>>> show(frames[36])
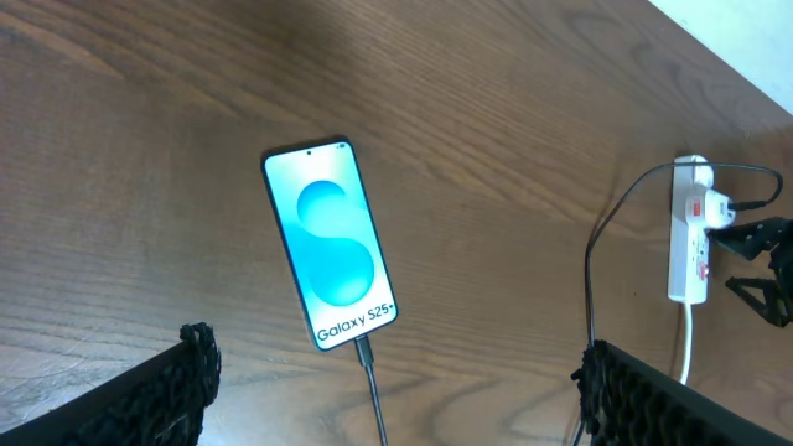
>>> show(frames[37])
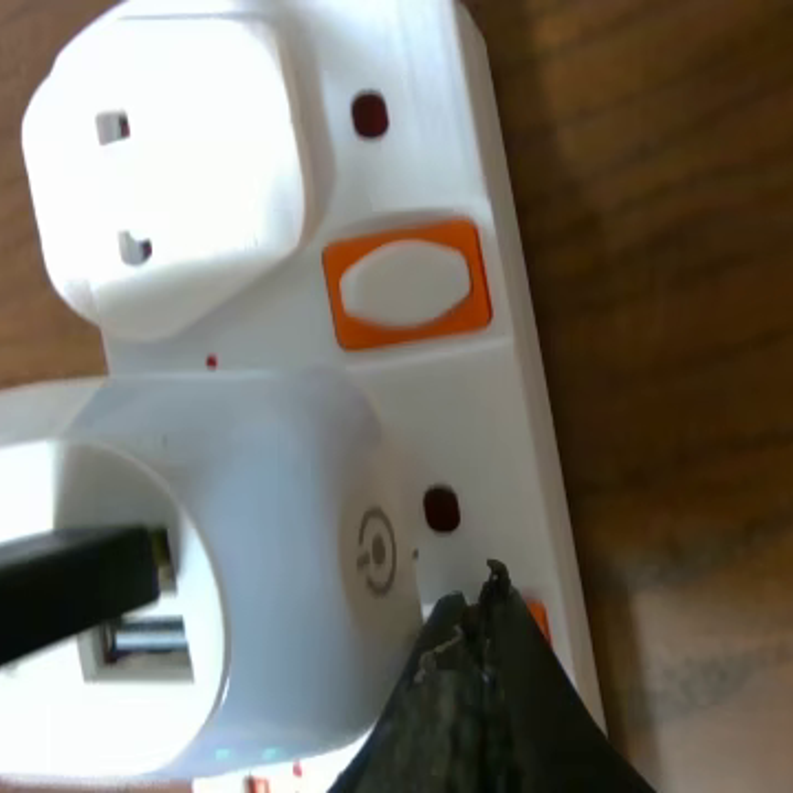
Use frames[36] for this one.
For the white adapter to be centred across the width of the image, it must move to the left.
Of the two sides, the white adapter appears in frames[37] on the left.
